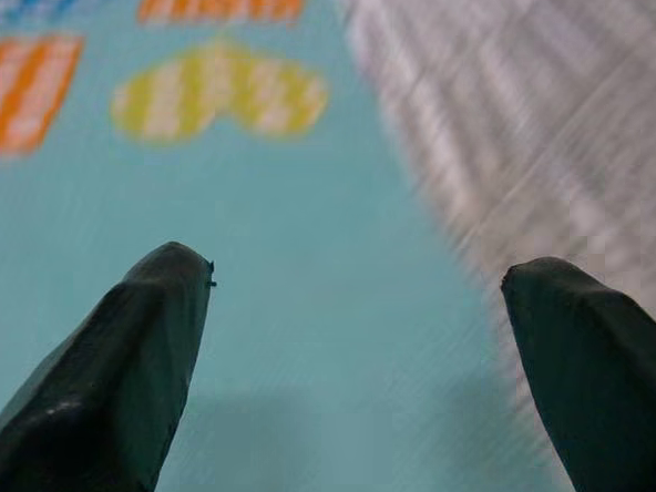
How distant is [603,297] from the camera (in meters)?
0.074

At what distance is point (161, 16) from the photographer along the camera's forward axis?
0.301 metres

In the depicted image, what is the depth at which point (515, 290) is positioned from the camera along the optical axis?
9.7cm

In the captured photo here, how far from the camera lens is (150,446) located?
69mm

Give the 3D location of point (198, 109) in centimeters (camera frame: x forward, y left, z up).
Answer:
(23.4, 6.7, 7.1)

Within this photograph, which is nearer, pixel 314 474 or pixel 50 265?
pixel 314 474

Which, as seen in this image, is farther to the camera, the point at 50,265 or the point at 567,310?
the point at 50,265

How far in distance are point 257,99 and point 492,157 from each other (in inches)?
4.95

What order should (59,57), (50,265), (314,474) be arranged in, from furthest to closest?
(59,57) > (50,265) > (314,474)

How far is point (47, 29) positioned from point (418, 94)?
0.766ft

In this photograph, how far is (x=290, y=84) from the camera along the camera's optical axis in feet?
0.832

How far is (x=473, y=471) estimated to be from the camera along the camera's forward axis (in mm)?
132

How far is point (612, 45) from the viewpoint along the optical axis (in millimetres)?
315

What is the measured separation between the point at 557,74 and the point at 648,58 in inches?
2.96

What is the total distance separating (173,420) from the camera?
79 millimetres

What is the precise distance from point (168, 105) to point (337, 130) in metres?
0.089

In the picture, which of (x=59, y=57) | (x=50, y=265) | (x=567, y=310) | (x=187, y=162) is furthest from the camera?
(x=59, y=57)

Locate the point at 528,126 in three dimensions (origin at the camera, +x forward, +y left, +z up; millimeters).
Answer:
(248, -109, 65)

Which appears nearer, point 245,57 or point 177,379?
point 177,379

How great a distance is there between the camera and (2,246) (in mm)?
169

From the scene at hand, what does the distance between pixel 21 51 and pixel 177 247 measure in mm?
250

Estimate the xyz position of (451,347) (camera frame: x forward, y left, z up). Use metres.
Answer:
(0.157, -0.043, -0.035)

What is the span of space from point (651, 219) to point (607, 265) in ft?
0.134
